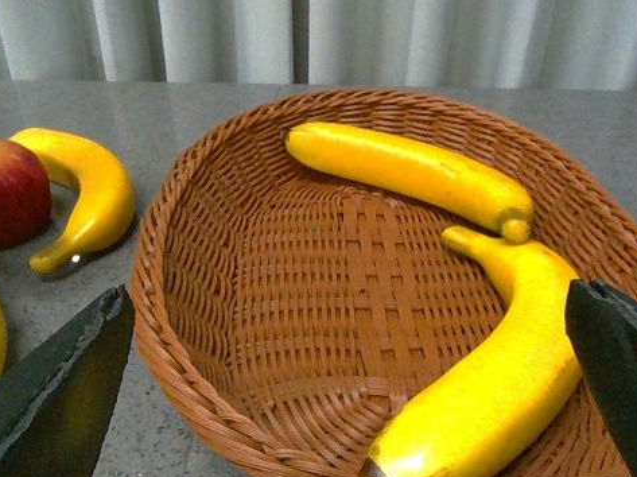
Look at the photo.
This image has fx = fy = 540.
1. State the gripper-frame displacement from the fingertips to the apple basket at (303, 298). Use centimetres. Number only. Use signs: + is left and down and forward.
(0.1, 14.3, 15.4)
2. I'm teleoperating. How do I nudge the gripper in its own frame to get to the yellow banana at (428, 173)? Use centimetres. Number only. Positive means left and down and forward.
(-8.5, 11.0, 23.9)
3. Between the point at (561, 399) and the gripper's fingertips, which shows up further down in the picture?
the point at (561, 399)
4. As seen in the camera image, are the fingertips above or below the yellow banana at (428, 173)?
below
